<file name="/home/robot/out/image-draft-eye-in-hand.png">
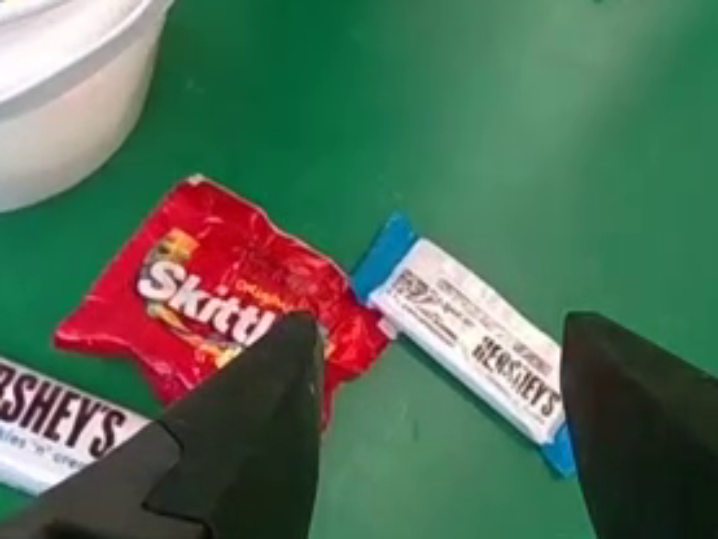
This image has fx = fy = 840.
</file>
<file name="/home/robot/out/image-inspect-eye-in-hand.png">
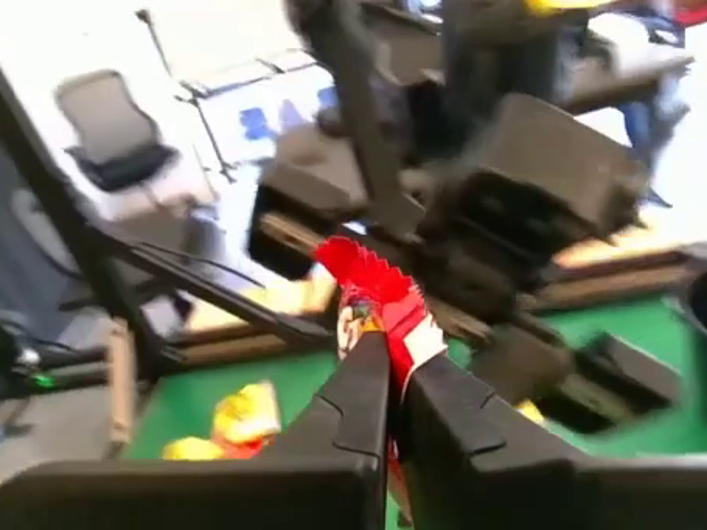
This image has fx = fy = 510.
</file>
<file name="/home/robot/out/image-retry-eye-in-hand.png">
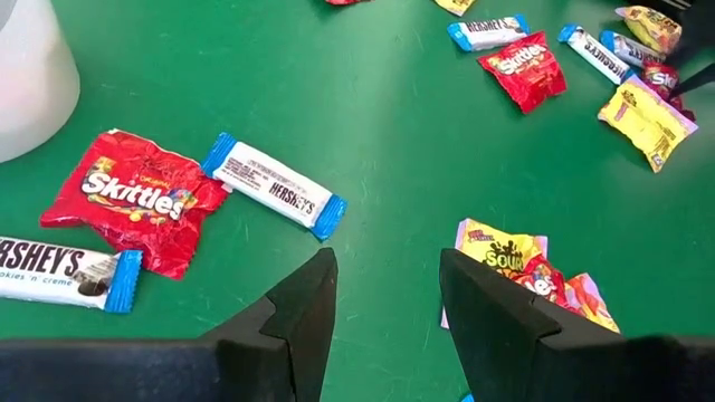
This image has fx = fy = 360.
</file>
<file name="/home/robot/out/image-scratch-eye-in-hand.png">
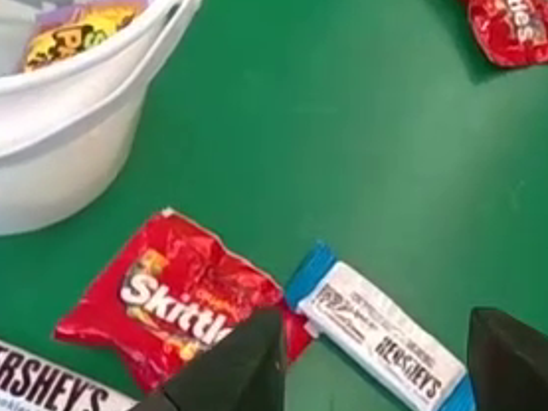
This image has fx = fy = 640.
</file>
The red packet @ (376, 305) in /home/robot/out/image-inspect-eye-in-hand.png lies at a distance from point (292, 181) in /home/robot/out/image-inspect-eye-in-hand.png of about 10.2 centimetres.
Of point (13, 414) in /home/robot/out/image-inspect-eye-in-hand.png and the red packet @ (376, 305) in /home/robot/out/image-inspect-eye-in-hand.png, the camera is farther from point (13, 414) in /home/robot/out/image-inspect-eye-in-hand.png.
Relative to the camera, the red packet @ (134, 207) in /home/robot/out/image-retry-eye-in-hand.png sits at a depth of 20.7 centimetres.
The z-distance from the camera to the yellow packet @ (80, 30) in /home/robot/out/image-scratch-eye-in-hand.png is 27.0 centimetres.
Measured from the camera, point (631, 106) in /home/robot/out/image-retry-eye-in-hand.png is 36.3 centimetres away.
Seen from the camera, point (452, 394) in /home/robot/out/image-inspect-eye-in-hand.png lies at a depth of 7.4 centimetres.
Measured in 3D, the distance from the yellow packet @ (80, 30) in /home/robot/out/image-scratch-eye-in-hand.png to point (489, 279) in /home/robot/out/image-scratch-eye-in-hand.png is 21.1 centimetres.
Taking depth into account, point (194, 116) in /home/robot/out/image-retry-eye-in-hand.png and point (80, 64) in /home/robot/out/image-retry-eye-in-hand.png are 8.1 centimetres apart.
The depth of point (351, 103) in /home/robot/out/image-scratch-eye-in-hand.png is 32.8 centimetres.
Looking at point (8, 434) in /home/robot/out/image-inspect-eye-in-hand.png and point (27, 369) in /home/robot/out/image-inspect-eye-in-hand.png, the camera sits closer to point (27, 369) in /home/robot/out/image-inspect-eye-in-hand.png.
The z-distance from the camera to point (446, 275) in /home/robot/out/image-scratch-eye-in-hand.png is 29.2 centimetres.
